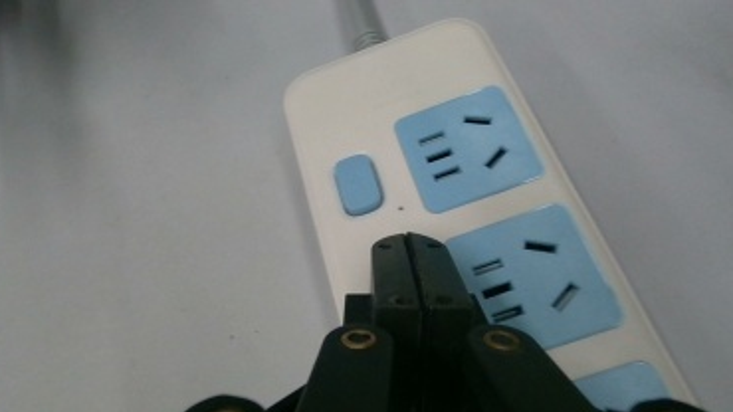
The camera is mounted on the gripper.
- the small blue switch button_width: 0.01 m
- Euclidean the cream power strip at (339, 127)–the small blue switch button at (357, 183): 0.02 m
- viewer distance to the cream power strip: 0.13 m
